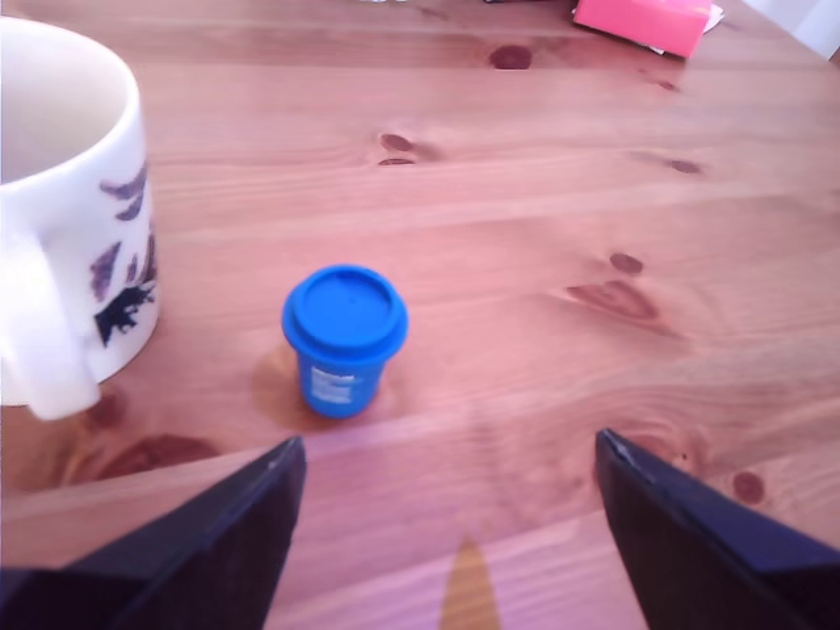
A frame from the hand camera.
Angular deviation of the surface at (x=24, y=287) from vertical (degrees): 53
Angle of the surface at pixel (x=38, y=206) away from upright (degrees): 2
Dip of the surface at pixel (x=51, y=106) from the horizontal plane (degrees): 82
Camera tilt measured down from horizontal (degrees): 47
